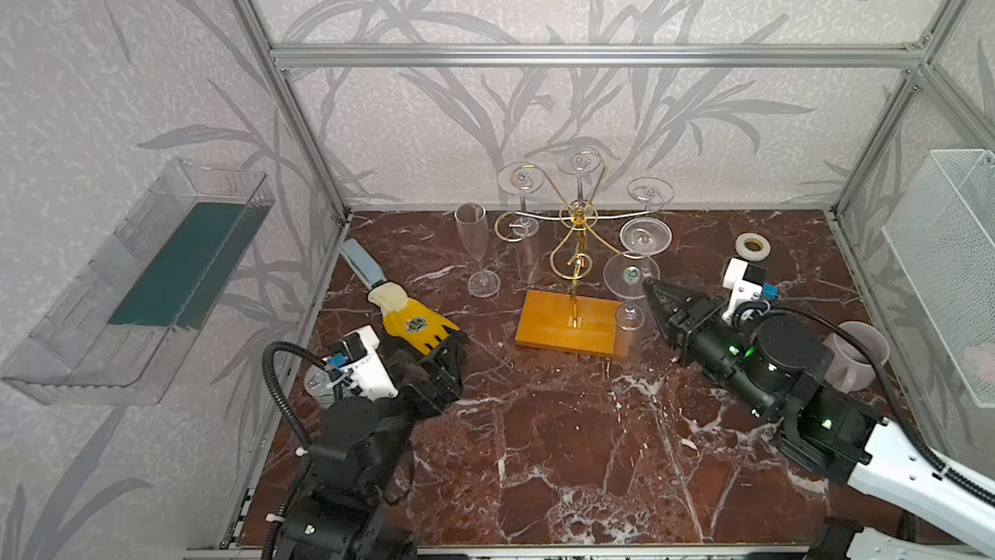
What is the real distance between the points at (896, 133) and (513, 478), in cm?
100.2
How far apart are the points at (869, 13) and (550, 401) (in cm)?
89.1
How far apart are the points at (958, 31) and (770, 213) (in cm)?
48.2
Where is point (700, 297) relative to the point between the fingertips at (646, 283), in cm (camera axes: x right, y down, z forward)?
5.6, 1.4, -4.8
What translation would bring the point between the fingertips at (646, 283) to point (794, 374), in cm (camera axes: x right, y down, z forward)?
11.3, 7.6, -17.2
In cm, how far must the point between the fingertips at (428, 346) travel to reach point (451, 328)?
27.6
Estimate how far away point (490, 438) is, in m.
0.895
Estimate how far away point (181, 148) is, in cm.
77.8
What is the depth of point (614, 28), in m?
0.959
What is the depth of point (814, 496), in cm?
83.1
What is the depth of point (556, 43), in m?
0.972
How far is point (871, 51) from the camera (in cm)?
96.5
